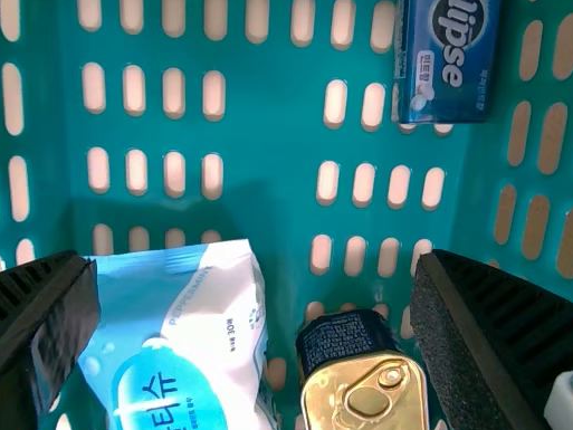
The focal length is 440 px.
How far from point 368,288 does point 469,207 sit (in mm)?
66

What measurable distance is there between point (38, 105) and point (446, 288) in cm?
17.1

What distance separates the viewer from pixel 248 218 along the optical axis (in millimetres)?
217

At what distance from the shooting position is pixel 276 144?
8.19 inches

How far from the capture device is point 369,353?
0.612 ft

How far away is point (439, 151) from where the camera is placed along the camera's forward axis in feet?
0.704

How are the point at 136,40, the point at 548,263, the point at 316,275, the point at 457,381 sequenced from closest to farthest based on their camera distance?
the point at 457,381
the point at 548,263
the point at 136,40
the point at 316,275

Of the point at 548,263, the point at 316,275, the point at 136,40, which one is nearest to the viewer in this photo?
the point at 548,263

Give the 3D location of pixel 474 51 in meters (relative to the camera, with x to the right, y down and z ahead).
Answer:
(0.077, -0.067, 0.180)

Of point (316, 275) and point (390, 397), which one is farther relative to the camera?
point (316, 275)

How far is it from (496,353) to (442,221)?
154mm

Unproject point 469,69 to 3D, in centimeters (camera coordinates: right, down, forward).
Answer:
(7.6, -6.0, 18.2)

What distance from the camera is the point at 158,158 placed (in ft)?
0.679

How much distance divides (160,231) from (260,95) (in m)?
0.083

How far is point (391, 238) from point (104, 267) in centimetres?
13.9

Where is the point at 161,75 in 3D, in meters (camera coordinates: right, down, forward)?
(-0.056, -0.063, 0.197)

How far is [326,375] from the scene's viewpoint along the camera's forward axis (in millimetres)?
186

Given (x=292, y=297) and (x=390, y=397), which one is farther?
(x=292, y=297)

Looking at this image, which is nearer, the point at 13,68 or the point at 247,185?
the point at 13,68

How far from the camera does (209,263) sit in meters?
0.187

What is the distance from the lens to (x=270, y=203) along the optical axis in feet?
0.709

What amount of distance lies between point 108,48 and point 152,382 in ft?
0.475

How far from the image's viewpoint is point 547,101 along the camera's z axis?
164 mm
